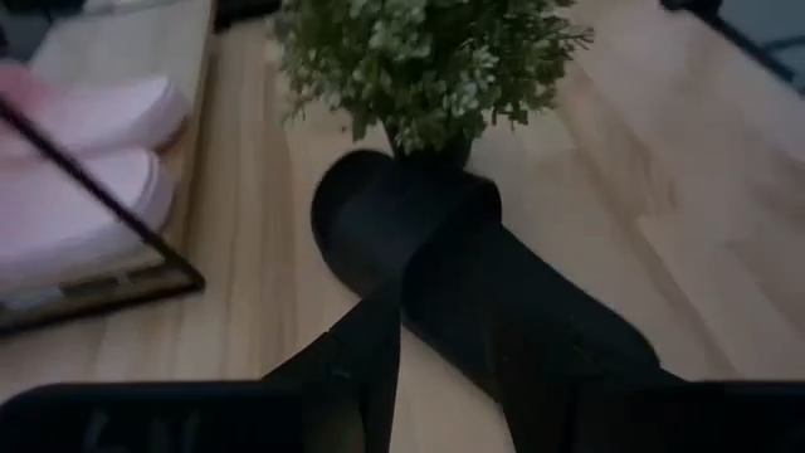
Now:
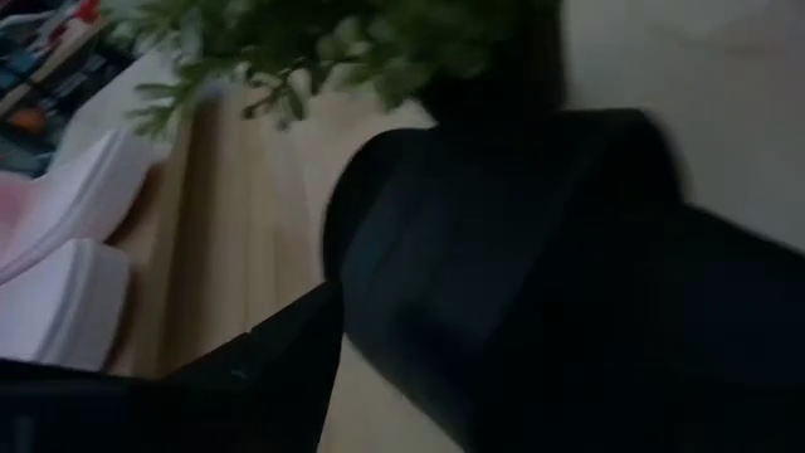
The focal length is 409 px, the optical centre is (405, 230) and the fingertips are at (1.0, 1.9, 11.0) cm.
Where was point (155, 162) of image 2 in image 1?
[187, 114]
